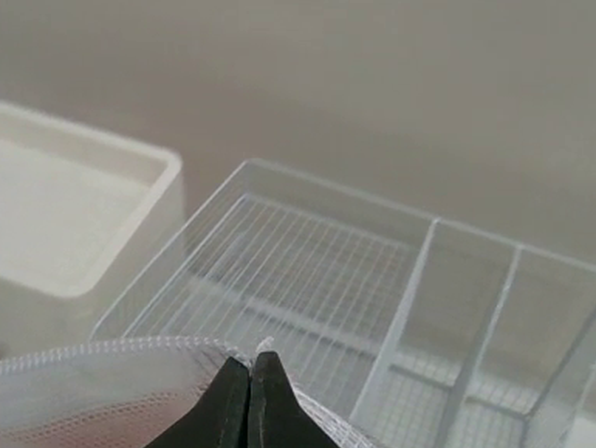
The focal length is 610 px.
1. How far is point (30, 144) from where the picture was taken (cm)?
66.0 cm.
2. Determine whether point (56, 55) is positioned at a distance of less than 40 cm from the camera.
Nope.
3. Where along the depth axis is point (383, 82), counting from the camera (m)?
0.634 m.
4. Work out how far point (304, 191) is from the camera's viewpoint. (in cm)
69.4 cm.
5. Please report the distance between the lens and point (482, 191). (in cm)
66.1 cm.
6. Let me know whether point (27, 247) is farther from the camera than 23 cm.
Yep.
